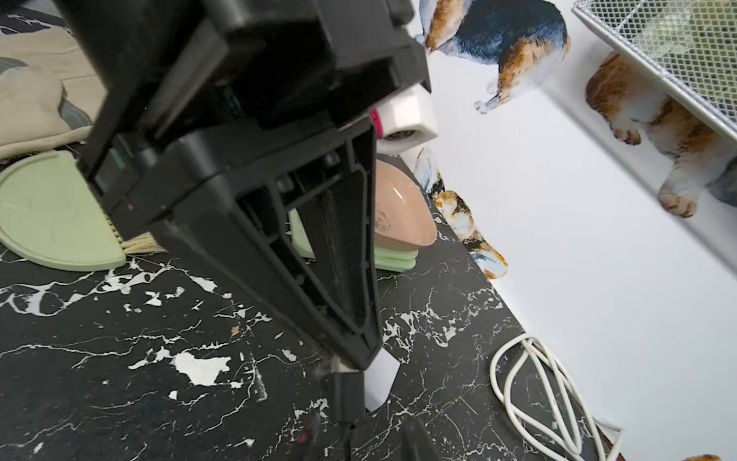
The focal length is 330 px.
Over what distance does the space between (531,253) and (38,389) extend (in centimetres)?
61.9

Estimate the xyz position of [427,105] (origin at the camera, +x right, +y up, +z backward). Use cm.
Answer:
(2.7, 5.3, -15.5)

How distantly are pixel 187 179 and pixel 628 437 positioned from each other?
0.672 meters

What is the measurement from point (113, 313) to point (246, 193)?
24.5 centimetres

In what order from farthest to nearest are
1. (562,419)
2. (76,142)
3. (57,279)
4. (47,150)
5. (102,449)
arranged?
(562,419) > (76,142) > (47,150) > (57,279) > (102,449)

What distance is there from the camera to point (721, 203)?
41.9 centimetres

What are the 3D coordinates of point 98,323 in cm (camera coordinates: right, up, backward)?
(-20.0, -6.4, -23.7)

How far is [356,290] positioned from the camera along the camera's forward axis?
11.6 centimetres

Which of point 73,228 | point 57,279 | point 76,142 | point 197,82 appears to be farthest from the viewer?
point 76,142

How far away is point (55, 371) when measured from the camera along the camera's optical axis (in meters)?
0.208

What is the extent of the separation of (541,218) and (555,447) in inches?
12.62

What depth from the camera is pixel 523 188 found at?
1.891 ft

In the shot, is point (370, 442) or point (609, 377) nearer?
point (370, 442)

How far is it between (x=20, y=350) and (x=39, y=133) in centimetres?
18.8

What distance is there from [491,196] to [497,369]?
299 mm

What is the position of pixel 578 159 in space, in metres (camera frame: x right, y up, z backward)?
(0.329, 0.102, -0.522)

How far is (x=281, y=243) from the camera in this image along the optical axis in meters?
0.083

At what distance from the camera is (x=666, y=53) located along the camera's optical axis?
361mm

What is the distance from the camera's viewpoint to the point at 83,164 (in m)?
0.095

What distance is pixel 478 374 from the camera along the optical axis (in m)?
0.419

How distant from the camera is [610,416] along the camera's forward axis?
50.0cm

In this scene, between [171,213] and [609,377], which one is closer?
[171,213]

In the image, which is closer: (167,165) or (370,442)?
(167,165)
